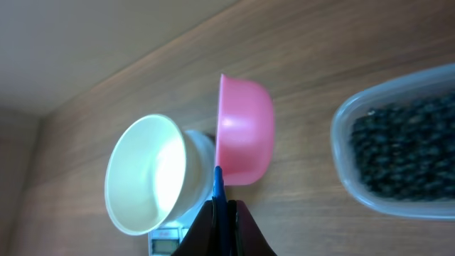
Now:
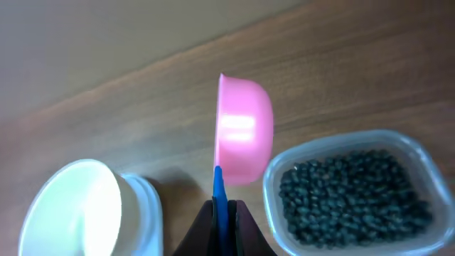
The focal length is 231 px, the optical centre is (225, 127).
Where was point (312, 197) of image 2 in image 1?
[393, 145]
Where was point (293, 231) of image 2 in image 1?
[368, 182]
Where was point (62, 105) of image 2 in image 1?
[124, 73]
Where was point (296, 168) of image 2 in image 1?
[371, 114]
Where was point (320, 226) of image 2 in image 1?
[403, 176]
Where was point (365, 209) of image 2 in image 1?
out of view
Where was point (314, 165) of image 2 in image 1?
[396, 109]
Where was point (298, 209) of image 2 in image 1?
[375, 158]
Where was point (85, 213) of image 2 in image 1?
[153, 166]
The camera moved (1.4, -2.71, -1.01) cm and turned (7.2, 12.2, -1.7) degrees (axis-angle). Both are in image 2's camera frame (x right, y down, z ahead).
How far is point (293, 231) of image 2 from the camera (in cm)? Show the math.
In image 1: (368, 182)
Lens distortion: small
With the camera's turn undone = (368, 182) rotated by (-7.2, -12.2, 1.7) degrees = (309, 210)
Disparity in y = 210 − 231 = -21 px
Pixels from centre = 210 − 127 = 83 px
Depth = (focal length × move down − pixels from centre × move ahead) / disparity = (231 × (-2.71) − 83 × (-1.01)) / (-21) = (-626.01 − (-83.83)) / (-21) = -542.18 / (-21) = 25.8 cm
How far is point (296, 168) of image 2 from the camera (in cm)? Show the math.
In image 1: (371, 114)
Lens distortion: small
With the camera's turn undone = (371, 114) rotated by (-7.2, -12.2, 1.7) degrees = (310, 146)
Disparity in y = 146 − 168 = -22 px
Pixels from centre = 146 − 127 = 19 px
Depth = (focal length × move down − pixels from centre × move ahead) / disparity = (231 × (-2.71) − 19 × (-1.01)) / (-22) = (-626.01 − (-19.19)) / (-22) = -606.82 / (-22) = 27.6 cm
